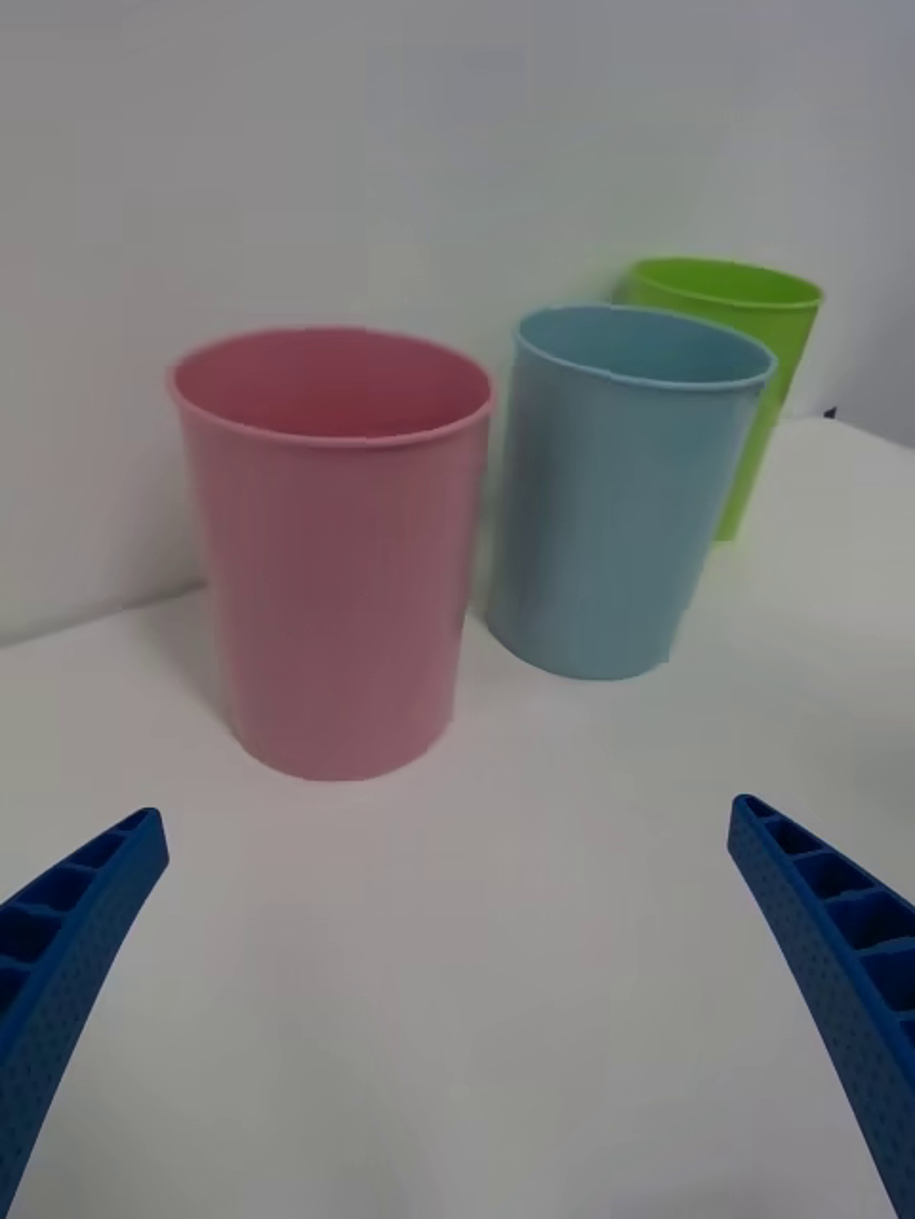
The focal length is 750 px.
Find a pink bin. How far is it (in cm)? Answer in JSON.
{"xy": [342, 555], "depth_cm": 35.6}
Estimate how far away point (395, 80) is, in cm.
47.5
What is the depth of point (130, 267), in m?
0.45
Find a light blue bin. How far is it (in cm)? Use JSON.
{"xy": [618, 486], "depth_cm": 45.7}
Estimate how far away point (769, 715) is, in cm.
52.8
